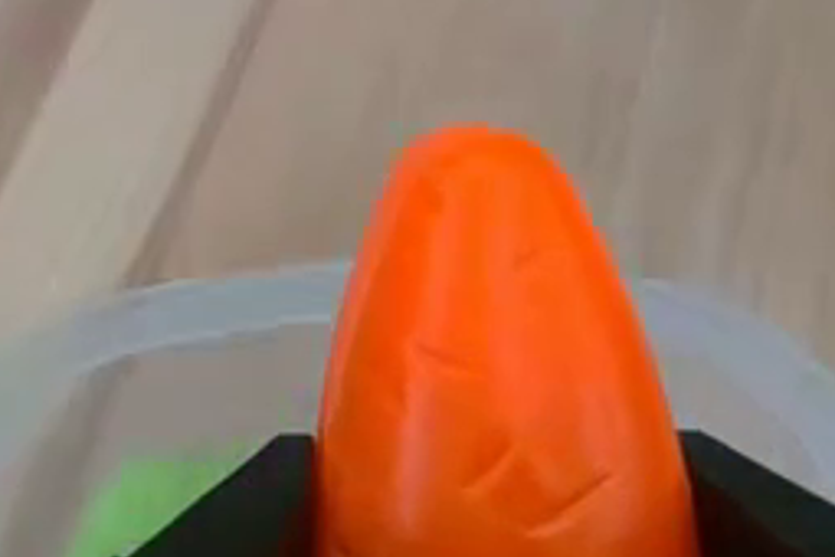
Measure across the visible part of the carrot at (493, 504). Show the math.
True size ≈ 3.2 cm
Edge pixels: (315, 504), (692, 504)
Size in pixels = 692 − 315 = 377 px
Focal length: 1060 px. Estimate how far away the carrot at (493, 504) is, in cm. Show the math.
Depth = focal length × true size ÷ size in pixels = 1060 × 3.2 ÷ 377 = 9.0 cm
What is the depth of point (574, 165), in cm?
24.0
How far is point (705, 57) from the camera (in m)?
0.249
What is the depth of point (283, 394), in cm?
22.4
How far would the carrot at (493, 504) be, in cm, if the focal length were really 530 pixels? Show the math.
Depth = focal length × true size ÷ size in pixels = 530 × 3.2 ÷ 377 = 4.5 cm
